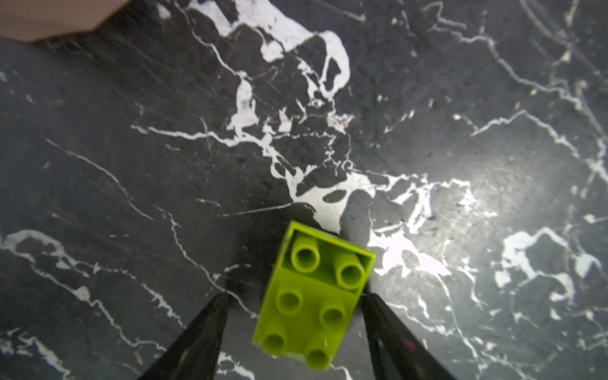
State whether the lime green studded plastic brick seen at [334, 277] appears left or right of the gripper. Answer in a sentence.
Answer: Relative to my fingers, the lime green studded plastic brick is on my right.
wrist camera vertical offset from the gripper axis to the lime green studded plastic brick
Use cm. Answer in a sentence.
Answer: To line the gripper up with the lime green studded plastic brick in its own frame, it must move 2.5 cm up.
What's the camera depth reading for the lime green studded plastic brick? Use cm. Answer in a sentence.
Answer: Measured from the camera, the lime green studded plastic brick is 7.8 cm away.
